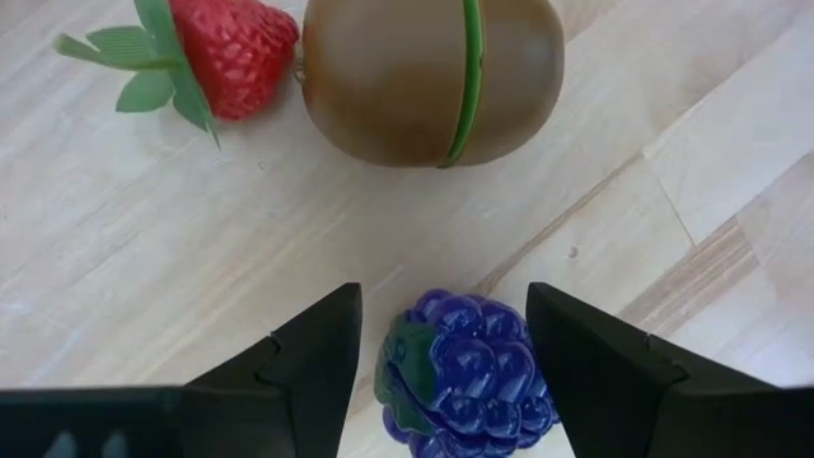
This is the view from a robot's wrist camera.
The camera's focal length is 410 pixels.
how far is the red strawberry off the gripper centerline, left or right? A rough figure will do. Left: 48 mm
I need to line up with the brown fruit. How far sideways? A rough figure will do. Left: 5 mm
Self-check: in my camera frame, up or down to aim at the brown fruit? Up
